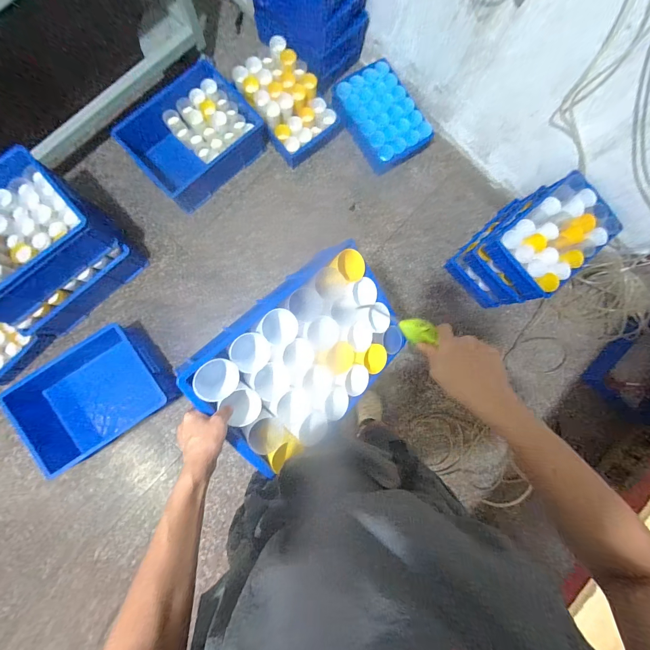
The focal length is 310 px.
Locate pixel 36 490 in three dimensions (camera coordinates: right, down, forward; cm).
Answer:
(-109.4, 63.0, 117.4)

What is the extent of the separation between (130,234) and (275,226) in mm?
593

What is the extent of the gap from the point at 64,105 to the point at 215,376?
173.0 centimetres

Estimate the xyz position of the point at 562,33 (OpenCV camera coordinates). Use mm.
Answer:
(700, -859, 912)

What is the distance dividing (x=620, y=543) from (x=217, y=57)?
2138 millimetres

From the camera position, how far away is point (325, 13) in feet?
3.914

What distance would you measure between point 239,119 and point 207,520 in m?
1.656

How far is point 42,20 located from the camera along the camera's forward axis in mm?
1241

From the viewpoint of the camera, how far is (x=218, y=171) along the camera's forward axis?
4.355 feet

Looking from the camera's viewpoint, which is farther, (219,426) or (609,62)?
(609,62)

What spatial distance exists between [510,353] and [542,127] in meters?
0.850

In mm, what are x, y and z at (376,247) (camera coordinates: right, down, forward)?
(221, -334, 1330)

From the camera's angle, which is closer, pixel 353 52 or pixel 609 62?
pixel 609 62

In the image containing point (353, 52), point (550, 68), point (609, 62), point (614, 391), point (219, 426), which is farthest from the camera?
point (353, 52)

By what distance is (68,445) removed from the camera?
3.750ft

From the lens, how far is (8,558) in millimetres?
1176

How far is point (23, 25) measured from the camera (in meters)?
1.208

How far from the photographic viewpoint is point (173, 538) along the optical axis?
1.144 feet

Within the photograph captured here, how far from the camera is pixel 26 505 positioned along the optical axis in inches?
46.29

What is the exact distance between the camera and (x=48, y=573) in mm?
1158

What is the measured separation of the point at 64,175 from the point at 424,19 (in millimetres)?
1565

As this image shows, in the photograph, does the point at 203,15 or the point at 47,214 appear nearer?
the point at 47,214

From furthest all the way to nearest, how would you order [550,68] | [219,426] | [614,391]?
[614,391] > [550,68] > [219,426]
